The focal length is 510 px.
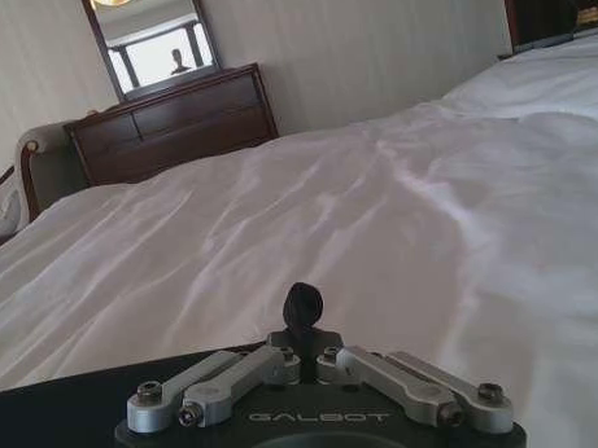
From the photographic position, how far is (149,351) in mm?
422

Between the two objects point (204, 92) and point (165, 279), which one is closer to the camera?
point (165, 279)

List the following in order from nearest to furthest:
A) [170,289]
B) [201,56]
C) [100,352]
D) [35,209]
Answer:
[100,352]
[170,289]
[35,209]
[201,56]

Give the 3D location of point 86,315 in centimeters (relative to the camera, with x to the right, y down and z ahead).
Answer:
(-22.3, 9.6, 52.4)

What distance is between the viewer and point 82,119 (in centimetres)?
283.3

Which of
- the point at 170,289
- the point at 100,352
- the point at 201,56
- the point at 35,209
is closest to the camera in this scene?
the point at 100,352

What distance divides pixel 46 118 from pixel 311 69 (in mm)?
1762

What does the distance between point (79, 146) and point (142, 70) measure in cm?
67.6

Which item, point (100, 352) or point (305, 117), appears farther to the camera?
point (305, 117)

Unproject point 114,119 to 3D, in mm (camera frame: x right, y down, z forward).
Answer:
(-1040, -589, 2832)

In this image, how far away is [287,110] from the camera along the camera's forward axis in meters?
3.321

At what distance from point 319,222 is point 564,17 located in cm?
305.4

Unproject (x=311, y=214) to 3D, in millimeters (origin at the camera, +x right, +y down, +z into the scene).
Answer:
(16, -12, 650)

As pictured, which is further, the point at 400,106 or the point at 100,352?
the point at 400,106

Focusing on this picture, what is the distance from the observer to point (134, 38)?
10.296 ft

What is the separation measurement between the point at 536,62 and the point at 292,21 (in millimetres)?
2402

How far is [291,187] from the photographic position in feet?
2.768

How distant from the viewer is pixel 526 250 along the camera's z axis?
0.404m

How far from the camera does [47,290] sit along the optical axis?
0.644 m

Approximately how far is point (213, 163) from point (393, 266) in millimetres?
919

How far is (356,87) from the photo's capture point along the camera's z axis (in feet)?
10.791

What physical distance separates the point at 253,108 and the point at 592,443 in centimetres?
274.1

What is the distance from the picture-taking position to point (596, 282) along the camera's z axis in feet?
1.116
